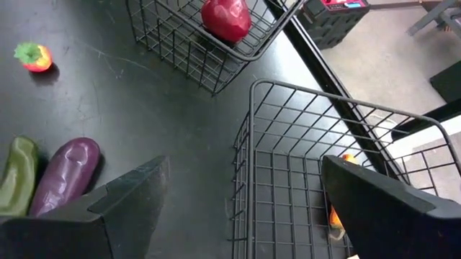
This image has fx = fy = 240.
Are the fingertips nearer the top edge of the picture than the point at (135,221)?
Yes.

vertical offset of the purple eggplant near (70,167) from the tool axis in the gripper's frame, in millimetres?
Move the gripper 68 mm down.

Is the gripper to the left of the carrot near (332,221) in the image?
yes

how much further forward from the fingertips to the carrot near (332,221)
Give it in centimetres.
Close to 16 cm.

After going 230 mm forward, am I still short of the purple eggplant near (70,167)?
no

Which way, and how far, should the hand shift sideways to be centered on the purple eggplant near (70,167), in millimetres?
About 176 mm left, I think.

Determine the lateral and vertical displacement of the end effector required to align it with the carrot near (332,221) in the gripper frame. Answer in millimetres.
The gripper should go 131 mm right and 178 mm down.

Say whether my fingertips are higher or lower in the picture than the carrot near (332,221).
The fingertips are higher in the picture.

